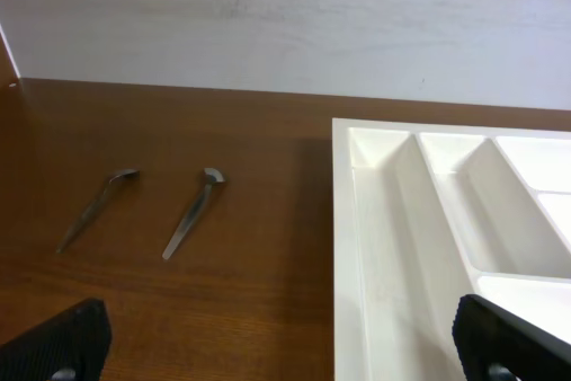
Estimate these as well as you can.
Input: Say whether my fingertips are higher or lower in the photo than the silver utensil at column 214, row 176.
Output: lower
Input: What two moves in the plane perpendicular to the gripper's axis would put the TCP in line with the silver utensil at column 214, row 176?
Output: left: 81mm, then down: 100mm
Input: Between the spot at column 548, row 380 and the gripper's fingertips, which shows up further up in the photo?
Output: the gripper's fingertips
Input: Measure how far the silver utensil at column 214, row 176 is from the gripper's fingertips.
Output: 334mm
